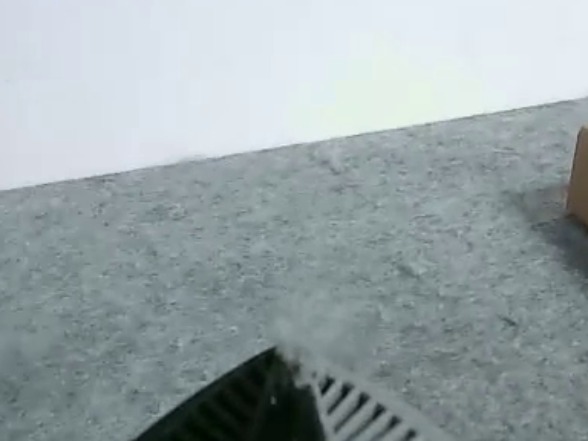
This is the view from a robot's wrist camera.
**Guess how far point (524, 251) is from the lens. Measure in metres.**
about 0.349 metres

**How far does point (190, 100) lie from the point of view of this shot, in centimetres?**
about 45.4 centimetres

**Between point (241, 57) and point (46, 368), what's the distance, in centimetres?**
about 22.9 centimetres

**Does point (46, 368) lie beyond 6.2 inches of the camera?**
yes

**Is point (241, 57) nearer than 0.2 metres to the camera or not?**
no

